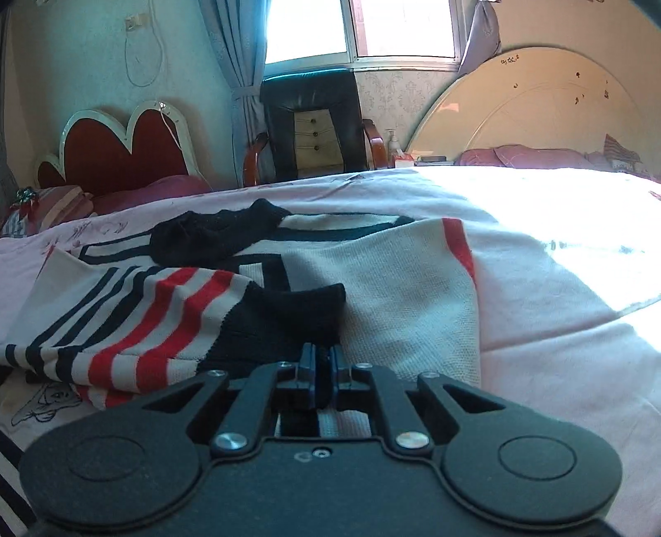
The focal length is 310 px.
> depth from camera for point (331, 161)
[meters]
1.39 metres.
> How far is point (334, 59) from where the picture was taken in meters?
1.26 metres.
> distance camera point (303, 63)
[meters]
1.28 metres.
